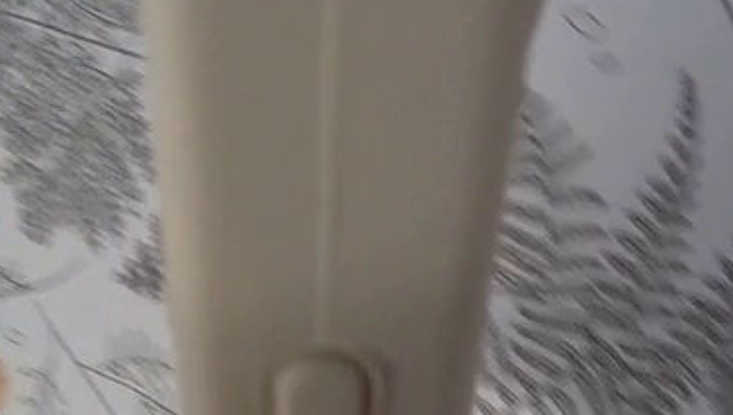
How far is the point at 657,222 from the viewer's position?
15.7cm

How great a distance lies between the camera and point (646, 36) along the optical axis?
6.36 inches

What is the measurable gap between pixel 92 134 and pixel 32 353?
0.064 meters

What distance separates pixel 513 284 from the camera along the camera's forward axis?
0.170 metres

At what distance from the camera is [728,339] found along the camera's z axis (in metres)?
0.149

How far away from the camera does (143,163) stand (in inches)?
8.61

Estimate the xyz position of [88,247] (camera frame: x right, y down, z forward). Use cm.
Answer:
(-7.5, 1.1, 22.6)

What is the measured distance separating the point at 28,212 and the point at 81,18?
0.055m

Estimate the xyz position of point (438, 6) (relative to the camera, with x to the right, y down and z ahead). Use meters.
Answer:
(0.003, -0.009, 0.041)

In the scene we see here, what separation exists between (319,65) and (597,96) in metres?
0.133

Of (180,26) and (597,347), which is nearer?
(180,26)

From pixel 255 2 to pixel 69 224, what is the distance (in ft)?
0.671

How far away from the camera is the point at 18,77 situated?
0.243 m

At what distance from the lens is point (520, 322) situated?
0.168m

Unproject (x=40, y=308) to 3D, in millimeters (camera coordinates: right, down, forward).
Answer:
(-92, 28, 234)

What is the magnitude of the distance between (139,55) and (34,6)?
0.043 m

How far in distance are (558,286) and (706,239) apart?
2.9 cm

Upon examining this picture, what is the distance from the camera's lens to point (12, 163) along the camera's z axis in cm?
24.2

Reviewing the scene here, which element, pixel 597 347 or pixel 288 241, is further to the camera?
pixel 597 347

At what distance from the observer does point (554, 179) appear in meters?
0.167

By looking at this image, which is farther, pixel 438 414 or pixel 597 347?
pixel 597 347
